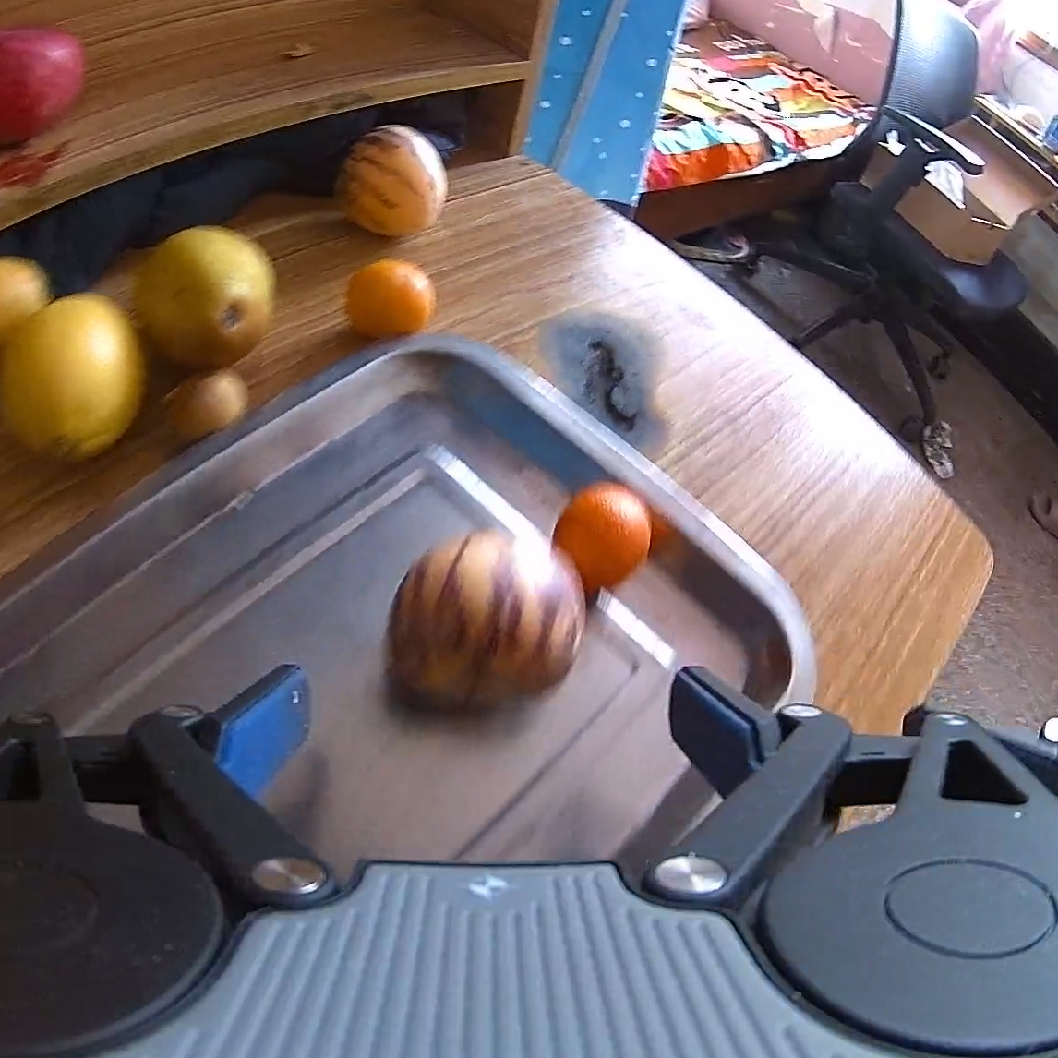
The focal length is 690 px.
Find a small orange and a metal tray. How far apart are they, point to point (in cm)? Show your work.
Small orange: pixel (604, 531), depth ≈ 20.9 cm
Metal tray: pixel (270, 547), depth ≈ 22.1 cm
Offset across the image ≈ 10.8 cm
Depth offset = 22.1 - 20.9 = 1.2 cm
Total distance = sqrt(offset across the image^2 + depth offset^2) = sqrt(10.8^2 + 1.2^2) = 10.9 cm
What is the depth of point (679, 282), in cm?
34.3
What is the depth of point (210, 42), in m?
0.30
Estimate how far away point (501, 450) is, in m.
0.26
